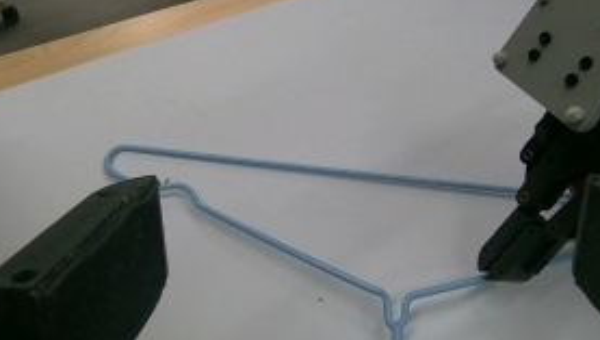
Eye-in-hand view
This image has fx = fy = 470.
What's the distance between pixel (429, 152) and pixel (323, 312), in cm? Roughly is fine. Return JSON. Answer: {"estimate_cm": 15}
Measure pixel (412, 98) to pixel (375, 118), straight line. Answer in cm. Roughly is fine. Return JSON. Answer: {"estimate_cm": 4}
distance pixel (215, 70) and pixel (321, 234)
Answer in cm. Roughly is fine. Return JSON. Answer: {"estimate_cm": 20}
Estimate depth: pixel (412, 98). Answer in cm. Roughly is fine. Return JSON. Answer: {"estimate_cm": 39}
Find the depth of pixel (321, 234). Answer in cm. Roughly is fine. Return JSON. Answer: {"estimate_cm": 29}
